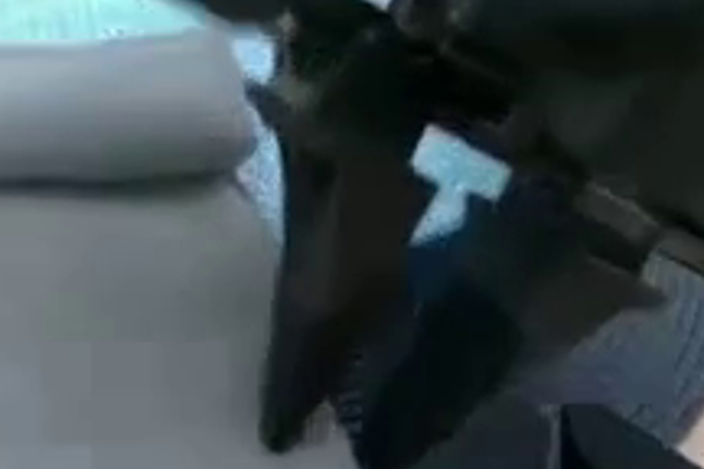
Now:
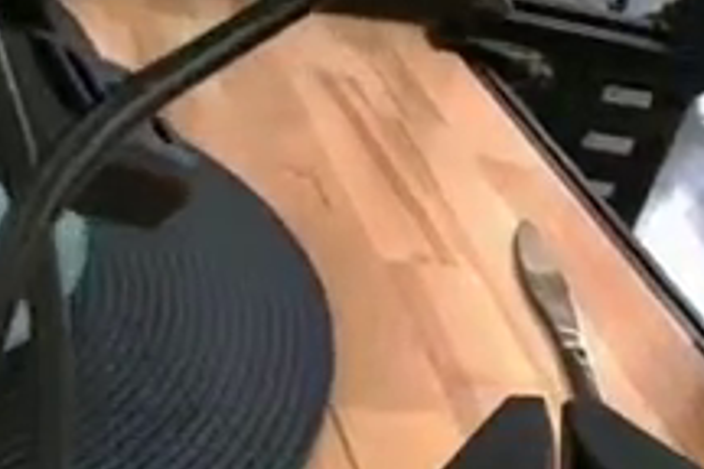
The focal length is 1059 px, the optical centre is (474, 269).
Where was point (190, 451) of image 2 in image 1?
hidden
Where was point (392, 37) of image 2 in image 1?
out of view
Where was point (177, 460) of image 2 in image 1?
hidden
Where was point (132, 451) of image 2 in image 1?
hidden
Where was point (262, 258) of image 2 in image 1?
hidden
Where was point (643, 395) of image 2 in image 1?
out of view
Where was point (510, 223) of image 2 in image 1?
out of view
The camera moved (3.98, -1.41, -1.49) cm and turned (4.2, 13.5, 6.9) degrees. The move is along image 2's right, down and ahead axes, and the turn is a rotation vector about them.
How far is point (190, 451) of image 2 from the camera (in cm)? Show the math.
Match in image 1: hidden, so can't triangulate
Estimated depth ≈ 31.2 cm
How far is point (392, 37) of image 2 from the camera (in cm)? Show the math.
Match in image 1: out of view, so can't triangulate
Estimated depth ≈ 71.2 cm
